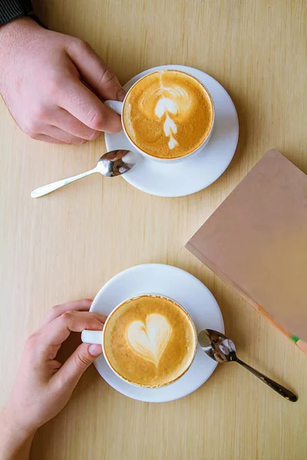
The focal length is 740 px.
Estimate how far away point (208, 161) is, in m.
0.809
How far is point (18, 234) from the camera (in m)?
0.848
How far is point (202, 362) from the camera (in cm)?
79.4
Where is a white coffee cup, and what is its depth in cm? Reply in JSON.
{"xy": [100, 336], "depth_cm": 77.6}
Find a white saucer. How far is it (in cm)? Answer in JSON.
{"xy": [179, 294], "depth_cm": 80.5}
